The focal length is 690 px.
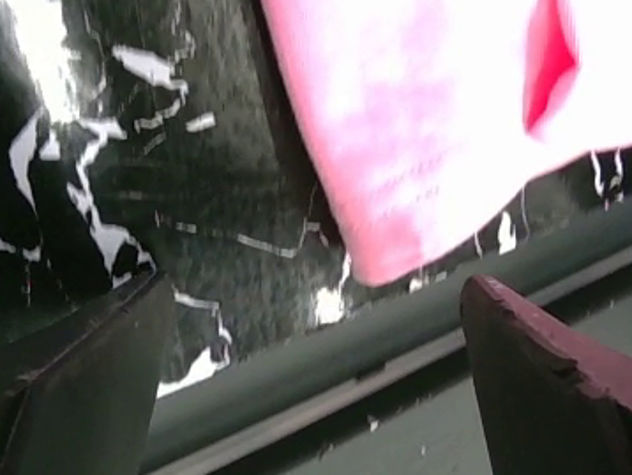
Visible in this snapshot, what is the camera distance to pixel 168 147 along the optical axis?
0.463 feet

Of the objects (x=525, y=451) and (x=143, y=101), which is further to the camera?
(x=143, y=101)

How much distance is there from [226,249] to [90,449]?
0.06 meters

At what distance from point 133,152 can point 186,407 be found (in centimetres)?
7.1

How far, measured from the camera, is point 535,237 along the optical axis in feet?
0.72

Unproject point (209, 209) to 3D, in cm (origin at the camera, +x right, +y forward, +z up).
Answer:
(-2.4, 15.2, 0.6)

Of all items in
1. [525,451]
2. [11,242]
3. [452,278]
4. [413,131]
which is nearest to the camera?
[525,451]

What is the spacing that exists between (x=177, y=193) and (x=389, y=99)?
0.166 ft

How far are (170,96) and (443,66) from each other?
6.2 centimetres

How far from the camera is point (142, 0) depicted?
0.415ft

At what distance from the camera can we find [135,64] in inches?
5.15

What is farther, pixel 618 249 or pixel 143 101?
pixel 618 249

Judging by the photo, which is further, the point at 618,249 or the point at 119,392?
the point at 618,249

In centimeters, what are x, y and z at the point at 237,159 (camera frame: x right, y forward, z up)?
(-1.7, 15.1, 1.7)

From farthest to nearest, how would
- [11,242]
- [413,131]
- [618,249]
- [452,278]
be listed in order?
1. [618,249]
2. [452,278]
3. [413,131]
4. [11,242]

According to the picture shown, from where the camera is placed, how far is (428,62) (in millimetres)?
152

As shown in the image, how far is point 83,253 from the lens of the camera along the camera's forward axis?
0.462ft

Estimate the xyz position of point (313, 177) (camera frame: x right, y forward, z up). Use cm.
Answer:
(-0.1, 16.3, 1.4)

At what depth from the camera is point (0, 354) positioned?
0.10 m

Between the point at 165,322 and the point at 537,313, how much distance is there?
3.13 inches

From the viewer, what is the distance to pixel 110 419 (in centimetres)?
11.6

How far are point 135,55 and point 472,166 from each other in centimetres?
8.3

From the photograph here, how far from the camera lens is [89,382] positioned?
4.14 inches
